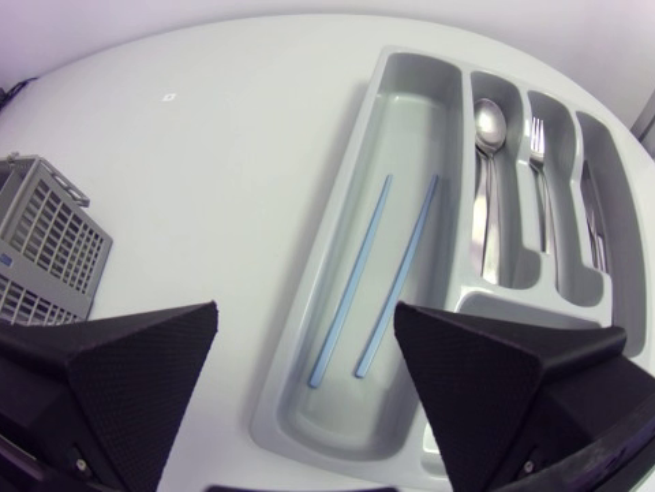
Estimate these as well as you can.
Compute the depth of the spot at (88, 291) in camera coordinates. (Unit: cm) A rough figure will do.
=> 20 centimeters
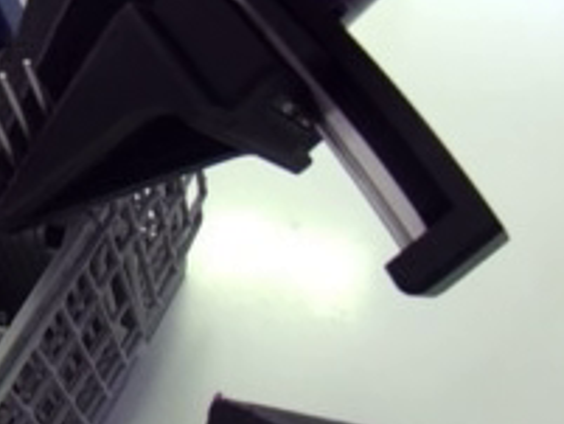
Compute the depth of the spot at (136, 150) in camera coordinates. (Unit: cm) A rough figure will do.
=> 15 centimeters
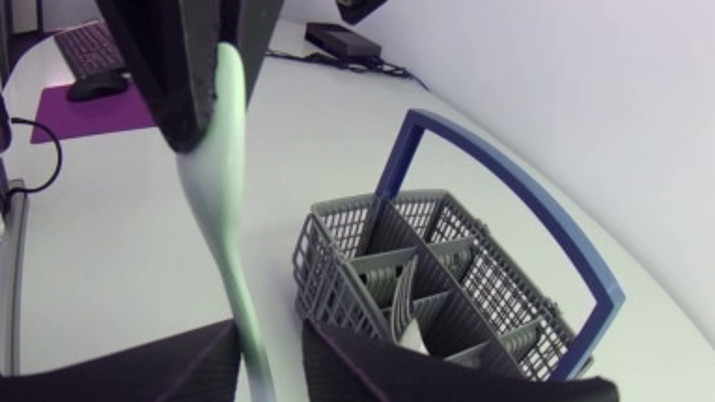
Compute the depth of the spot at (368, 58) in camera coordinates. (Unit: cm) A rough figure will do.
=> 113 centimeters
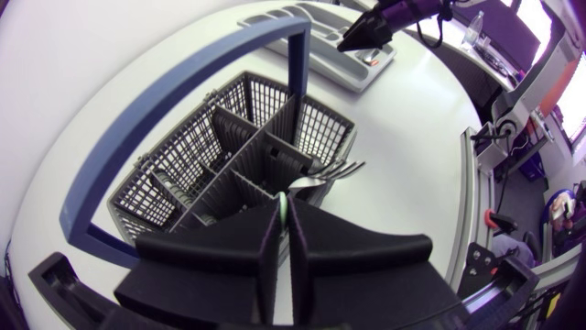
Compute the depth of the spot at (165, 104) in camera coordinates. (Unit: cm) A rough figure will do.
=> 8 centimeters
